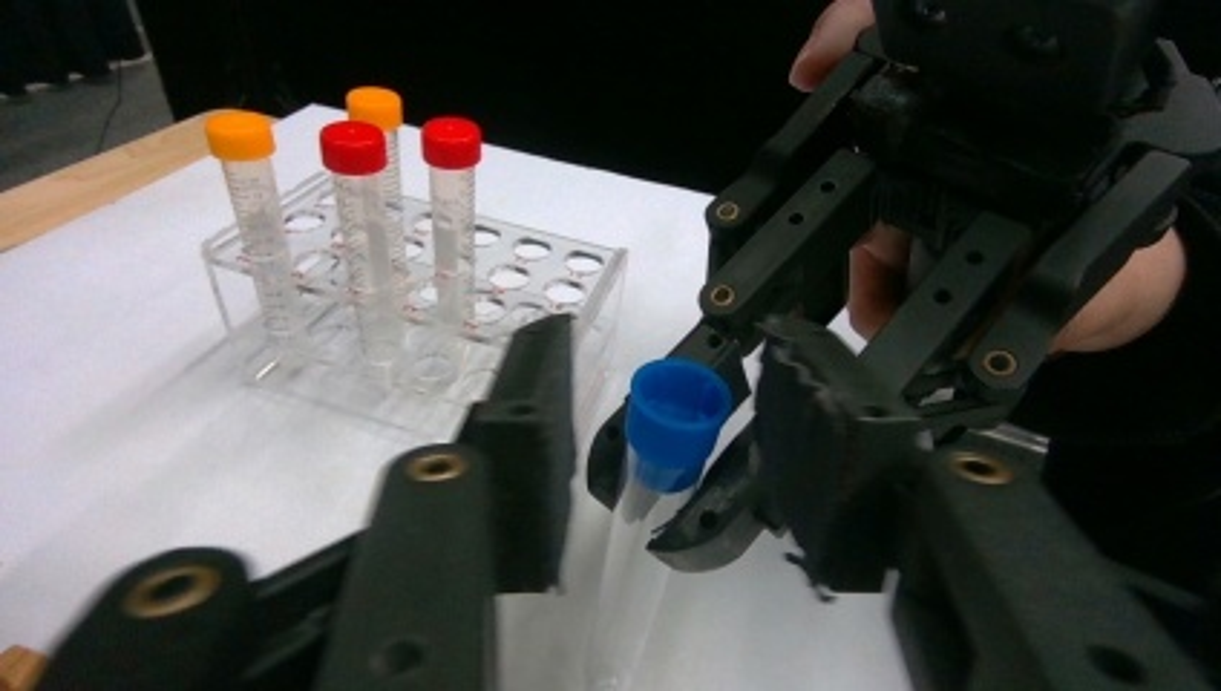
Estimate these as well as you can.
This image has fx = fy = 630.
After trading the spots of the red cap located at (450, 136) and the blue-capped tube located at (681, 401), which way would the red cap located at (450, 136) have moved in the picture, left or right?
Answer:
right
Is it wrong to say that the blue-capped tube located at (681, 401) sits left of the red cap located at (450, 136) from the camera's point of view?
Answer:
yes
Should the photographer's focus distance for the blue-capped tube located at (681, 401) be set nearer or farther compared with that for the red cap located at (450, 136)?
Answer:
nearer
